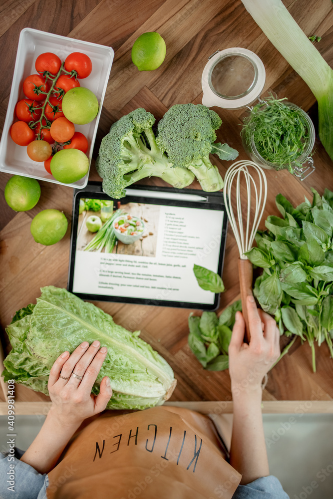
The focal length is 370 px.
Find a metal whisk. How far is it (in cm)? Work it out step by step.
Pixel: (251, 219)
Opposite edges: (245, 160), (248, 340)
Span in pixels = sqrt((248 - 245)**2 + (340 - 160)**2) = 180 px
Actual span ~ 28.6 cm
Distance from the camera = focal length * actual span / span in pixels = 370 * 28.6 / 180 = 58.8 cm
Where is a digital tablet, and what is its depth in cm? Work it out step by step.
Pixel: (146, 245)
Opposite edges: (71, 248), (225, 242)
Span in pixels = sqrt((225 - 71)**2 + (248 - 242)**2) = 154 px
Actual span ~ 25.1 cm
Distance from the camera = focal length * actual span / span in pixels = 370 * 25.1 / 154 = 60.3 cm
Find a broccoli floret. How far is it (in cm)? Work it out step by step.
Pixel: (135, 155)
Opposite edges: (103, 138), (188, 184)
Span in pixels = sqrt((188 - 103)**2 + (184 - 138)**2) = 97 px
Actual span ~ 14.1 cm
Distance from the camera = focal length * actual span / span in pixels = 370 * 14.1 / 97 = 53.8 cm
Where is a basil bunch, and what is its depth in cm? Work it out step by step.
Pixel: (212, 337)
Opposite edges: (204, 368), (235, 301)
Span in pixels = sqrt((235 - 204)**2 + (368 - 301)**2) = 74 px
Actual span ~ 11.7 cm
Distance from the camera = focal length * actual span / span in pixels = 370 * 11.7 / 74 = 58.5 cm
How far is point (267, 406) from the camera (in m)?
0.604
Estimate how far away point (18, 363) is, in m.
0.532
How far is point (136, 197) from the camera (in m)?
0.584
